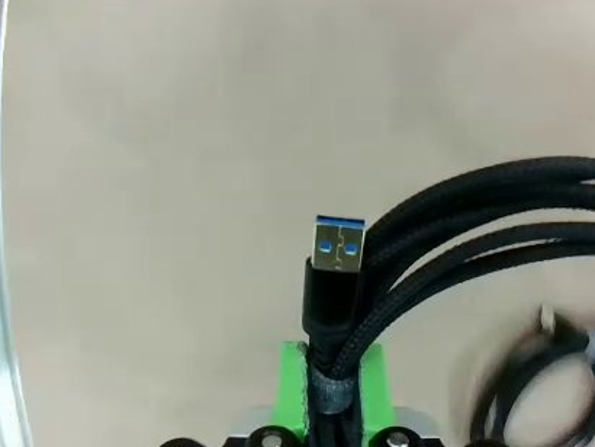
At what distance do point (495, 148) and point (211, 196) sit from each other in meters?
0.173

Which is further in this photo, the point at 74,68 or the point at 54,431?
the point at 54,431

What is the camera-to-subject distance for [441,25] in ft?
0.937

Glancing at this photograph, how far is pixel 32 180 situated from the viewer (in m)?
0.282

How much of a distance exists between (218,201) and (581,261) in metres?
0.247

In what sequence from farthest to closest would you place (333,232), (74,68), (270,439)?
(74,68), (333,232), (270,439)

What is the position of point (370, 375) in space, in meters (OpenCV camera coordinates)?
(0.019, 0.040, 0.134)

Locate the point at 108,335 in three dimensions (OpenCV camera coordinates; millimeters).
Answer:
(-118, 69, 308)

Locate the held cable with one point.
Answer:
[544, 238]

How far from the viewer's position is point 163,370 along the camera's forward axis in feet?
1.041

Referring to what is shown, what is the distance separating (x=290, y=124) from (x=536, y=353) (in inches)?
8.77

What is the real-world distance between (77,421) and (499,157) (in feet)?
1.068

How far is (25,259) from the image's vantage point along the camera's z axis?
0.292 m

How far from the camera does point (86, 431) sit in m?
0.322

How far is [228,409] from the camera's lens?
0.328 meters

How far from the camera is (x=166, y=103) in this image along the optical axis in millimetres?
281

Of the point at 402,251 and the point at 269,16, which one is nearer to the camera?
the point at 402,251

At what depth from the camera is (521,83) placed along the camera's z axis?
298mm
